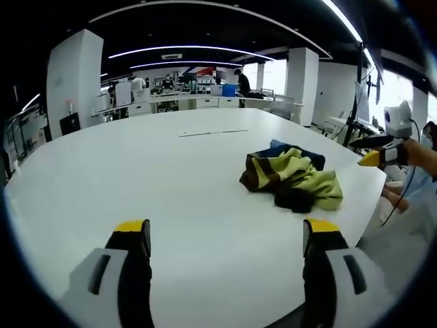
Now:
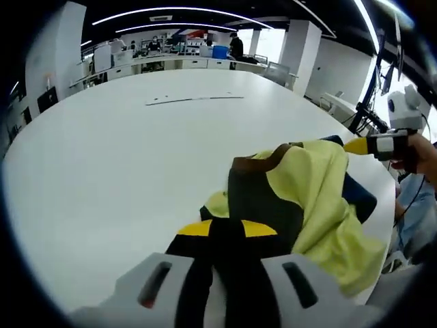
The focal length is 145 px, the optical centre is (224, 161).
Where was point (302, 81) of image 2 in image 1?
[307, 109]
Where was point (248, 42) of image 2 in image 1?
[255, 76]
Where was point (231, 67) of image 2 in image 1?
[240, 105]
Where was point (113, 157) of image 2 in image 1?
[164, 163]
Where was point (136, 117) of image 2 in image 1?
[174, 143]
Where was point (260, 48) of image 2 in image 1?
[266, 82]
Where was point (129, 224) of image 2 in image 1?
[180, 190]
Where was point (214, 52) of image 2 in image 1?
[223, 90]
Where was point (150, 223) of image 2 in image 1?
[193, 189]
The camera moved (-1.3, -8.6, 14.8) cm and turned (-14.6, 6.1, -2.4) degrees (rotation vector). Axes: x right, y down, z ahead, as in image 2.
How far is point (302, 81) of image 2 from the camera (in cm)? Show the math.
Match in image 1: (307, 109)
Lens distortion: too large to triangulate
Depth by eye ≈ 329.7 cm
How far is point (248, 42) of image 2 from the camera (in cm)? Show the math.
Match in image 1: (255, 76)
Lens distortion: too large to triangulate
Depth by eye ≈ 413.9 cm
